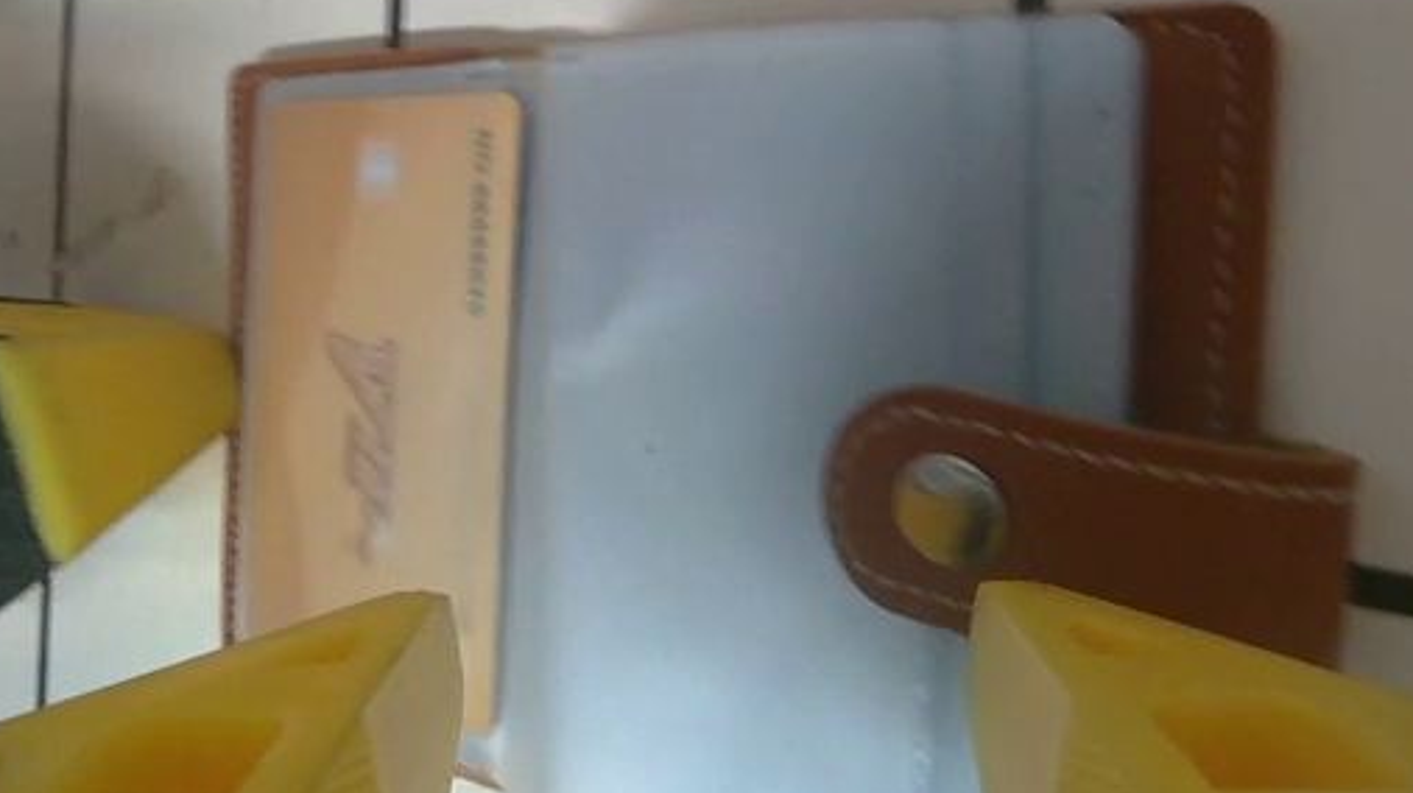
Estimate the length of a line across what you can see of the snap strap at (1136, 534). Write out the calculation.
Physical span ≈ 4.6 cm
Edges: (824, 495), (1351, 561)
Span in the image = √((1351 - 824)² + (561 - 495)²) = 531 px
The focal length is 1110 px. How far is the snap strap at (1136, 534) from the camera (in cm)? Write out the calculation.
Distance = focal length × physical span / span in the image = 1110 × 4.6 / 531 = 9.6 cm
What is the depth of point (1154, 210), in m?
0.104
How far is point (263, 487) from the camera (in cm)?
17.0
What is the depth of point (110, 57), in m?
0.217
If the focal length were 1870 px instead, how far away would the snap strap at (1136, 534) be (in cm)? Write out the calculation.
Distance = focal length × physical span / span in the image = 1870 × 4.6 / 531 = 16.2 cm
